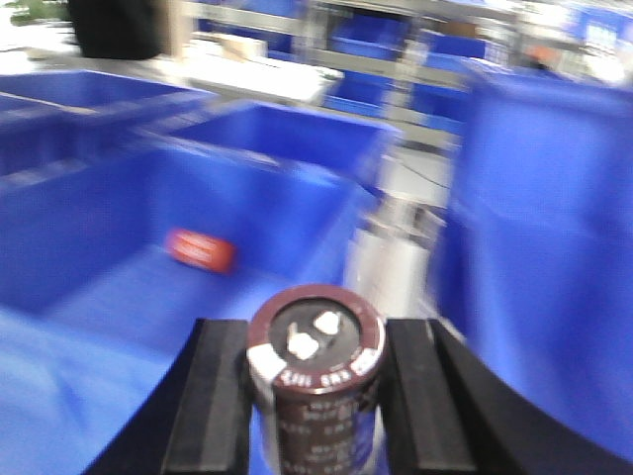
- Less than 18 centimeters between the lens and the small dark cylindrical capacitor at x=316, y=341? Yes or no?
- Yes
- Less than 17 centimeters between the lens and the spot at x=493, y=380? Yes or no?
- Yes
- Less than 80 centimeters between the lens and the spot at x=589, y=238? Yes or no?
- Yes
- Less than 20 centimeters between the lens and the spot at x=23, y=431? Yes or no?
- No
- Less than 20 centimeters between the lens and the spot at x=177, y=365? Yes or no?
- Yes
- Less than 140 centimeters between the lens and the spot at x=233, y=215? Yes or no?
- Yes
